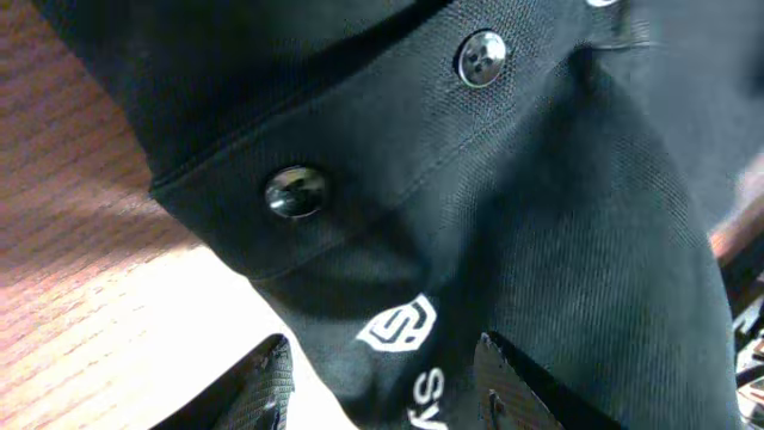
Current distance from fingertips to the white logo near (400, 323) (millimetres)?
10
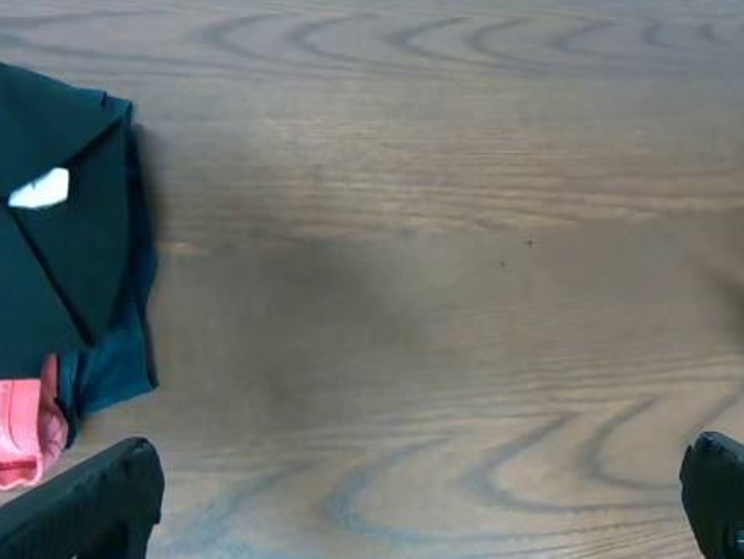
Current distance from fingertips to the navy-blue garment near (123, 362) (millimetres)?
366
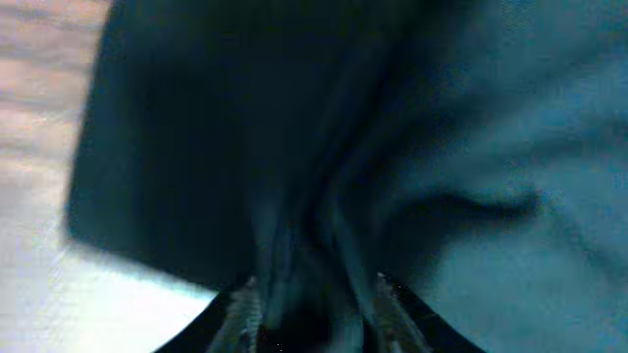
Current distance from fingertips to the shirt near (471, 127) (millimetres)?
79
